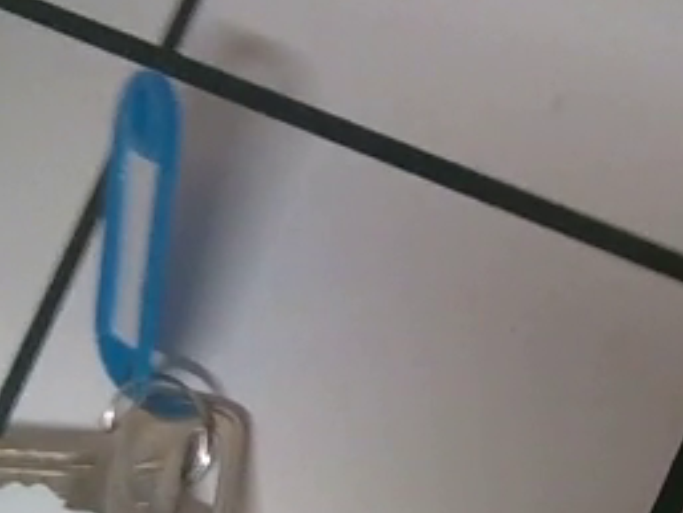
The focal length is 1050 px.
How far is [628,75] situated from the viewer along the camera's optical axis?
0.493 ft

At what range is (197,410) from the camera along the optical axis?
0.522 ft

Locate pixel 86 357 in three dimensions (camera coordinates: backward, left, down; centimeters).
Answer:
(-16.8, 4.0, 1.6)

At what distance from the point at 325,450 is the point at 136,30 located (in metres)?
0.075

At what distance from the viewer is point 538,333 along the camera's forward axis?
5.78 inches

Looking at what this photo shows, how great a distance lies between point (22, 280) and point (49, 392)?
19 millimetres

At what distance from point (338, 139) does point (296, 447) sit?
47 millimetres

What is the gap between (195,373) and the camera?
16.2 cm

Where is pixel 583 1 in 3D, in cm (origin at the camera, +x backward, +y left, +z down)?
(-15.5, -3.6, -3.7)

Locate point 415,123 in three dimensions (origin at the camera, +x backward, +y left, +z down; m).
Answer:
(-0.159, -0.011, -0.020)

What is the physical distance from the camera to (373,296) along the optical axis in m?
0.156

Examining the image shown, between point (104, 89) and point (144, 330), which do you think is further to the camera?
point (104, 89)

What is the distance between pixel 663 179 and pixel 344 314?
0.050 meters

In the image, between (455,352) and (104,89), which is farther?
(104,89)

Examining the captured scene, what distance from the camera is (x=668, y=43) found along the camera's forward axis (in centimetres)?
14.9

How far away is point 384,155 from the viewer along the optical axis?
0.523ft

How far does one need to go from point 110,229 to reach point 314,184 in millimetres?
31

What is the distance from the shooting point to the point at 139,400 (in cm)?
16.2

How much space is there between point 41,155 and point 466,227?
7.2cm

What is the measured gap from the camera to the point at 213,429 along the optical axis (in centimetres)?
15.8

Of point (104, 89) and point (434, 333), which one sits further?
point (104, 89)
